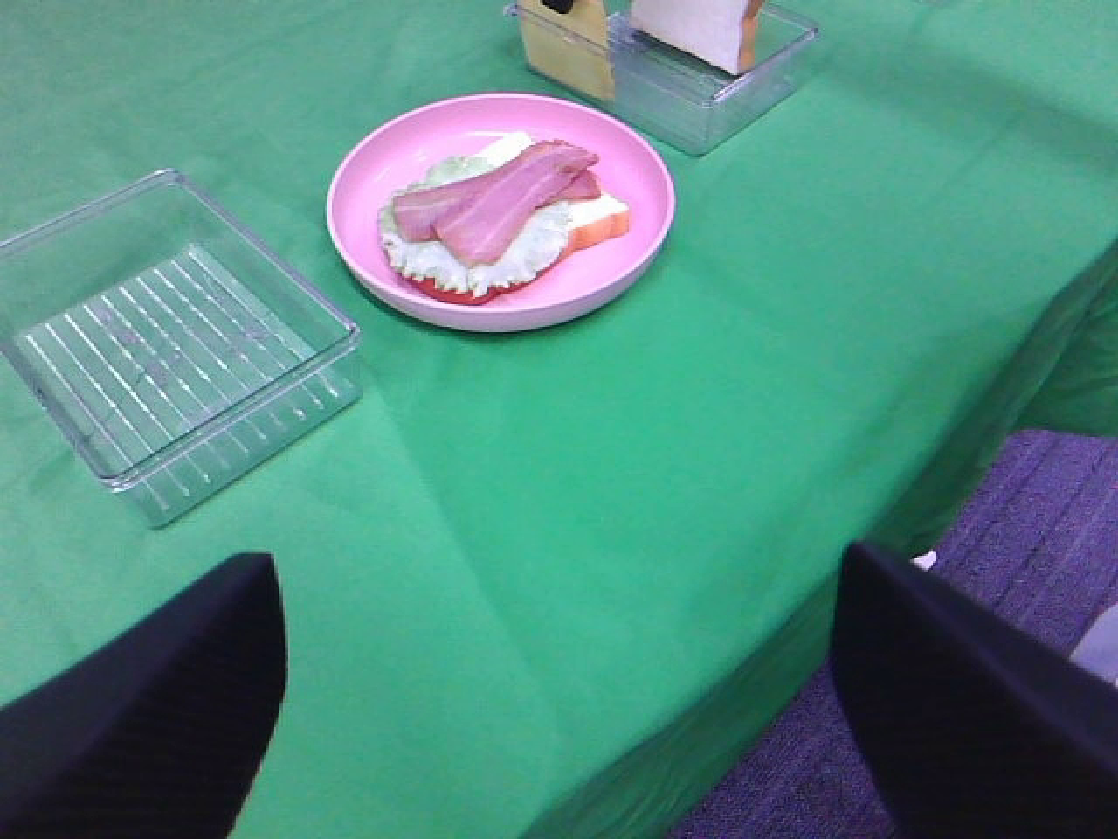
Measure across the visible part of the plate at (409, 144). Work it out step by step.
Physical size ≈ 20.7 cm
Edge pixels: (327, 212), (673, 212)
Apparent size = 673 − 327 = 346 px
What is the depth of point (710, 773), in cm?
47.7
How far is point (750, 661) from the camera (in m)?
0.394
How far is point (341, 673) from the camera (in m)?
0.365
